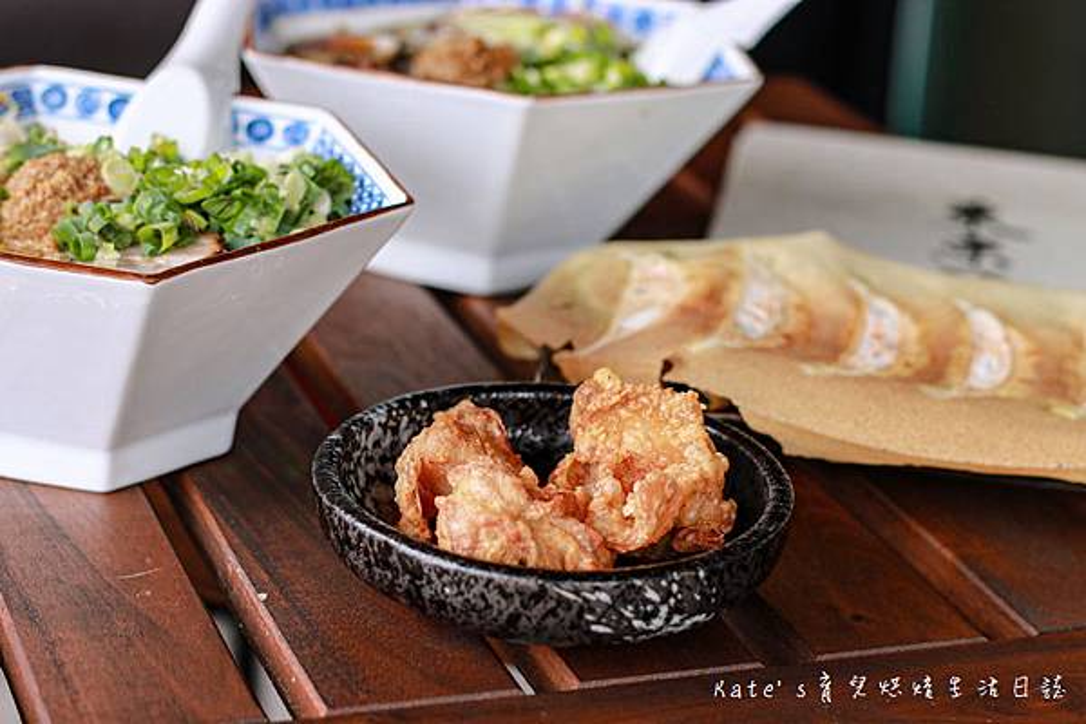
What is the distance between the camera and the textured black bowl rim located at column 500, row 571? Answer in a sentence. The range from the camera to the textured black bowl rim located at column 500, row 571 is 64.8 centimeters.
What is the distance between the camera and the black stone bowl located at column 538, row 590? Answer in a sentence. The range from the camera to the black stone bowl located at column 538, row 590 is 64.9 centimeters.
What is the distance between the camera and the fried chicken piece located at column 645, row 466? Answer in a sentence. The range from the camera to the fried chicken piece located at column 645, row 466 is 68.9 centimeters.
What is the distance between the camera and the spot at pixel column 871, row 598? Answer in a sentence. The range from the camera to the spot at pixel column 871, row 598 is 73.7 centimeters.
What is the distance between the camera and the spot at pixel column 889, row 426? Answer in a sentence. The range from the camera to the spot at pixel column 889, row 426 is 79.6 centimeters.
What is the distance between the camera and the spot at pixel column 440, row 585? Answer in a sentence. The range from the camera to the spot at pixel column 440, row 585 is 65.5 centimeters.
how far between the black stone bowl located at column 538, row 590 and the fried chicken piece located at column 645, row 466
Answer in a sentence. Going straight from the black stone bowl located at column 538, row 590 to the fried chicken piece located at column 645, row 466 covers 5.8 centimeters.
